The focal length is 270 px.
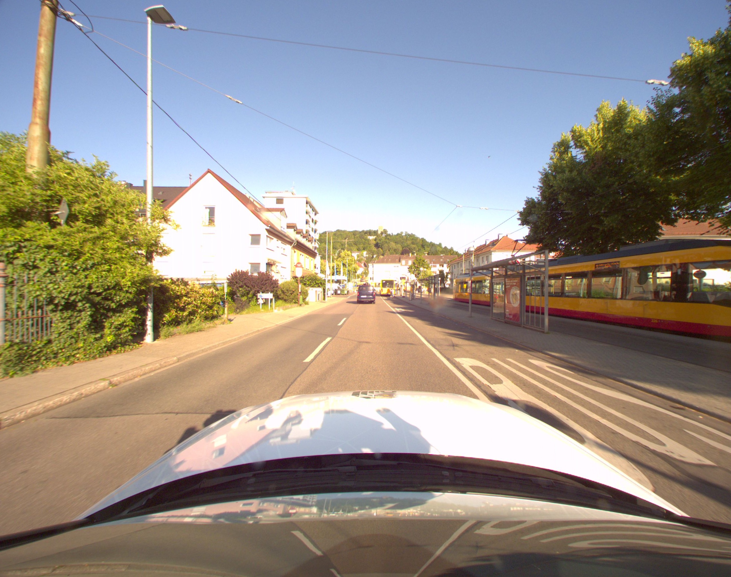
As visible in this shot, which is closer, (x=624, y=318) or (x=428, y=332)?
(x=428, y=332)

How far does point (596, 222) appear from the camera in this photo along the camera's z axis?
1868cm

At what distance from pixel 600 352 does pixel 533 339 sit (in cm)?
170

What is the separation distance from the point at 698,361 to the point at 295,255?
36135 millimetres

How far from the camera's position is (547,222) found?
21436 mm

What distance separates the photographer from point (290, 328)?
36.8 feet

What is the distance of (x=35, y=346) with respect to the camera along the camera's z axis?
4.94 m

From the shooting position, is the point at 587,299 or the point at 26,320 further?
the point at 587,299

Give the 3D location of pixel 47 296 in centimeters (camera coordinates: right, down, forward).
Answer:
(-585, 17, 495)

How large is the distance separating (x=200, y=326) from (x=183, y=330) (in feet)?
2.19

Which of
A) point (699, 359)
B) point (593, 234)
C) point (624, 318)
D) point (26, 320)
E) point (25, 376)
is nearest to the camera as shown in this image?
point (25, 376)

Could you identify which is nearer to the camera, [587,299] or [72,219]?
[72,219]

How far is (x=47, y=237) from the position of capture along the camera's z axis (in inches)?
211

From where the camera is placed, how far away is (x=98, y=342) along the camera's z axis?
19.1ft

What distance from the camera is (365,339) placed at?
27.5 feet

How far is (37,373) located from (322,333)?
6479mm

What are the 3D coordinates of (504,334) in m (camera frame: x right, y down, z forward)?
(4.39, 1.55, 8.99)

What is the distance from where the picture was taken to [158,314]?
8.03 metres

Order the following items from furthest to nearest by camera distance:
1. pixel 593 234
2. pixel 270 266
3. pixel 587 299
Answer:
pixel 270 266 > pixel 593 234 > pixel 587 299

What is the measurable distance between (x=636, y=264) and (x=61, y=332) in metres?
17.4

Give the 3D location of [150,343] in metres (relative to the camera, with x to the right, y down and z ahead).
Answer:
(-5.83, 1.47, 7.25)

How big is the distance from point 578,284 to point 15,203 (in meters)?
22.9

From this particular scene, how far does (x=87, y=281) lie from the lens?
5.44 metres
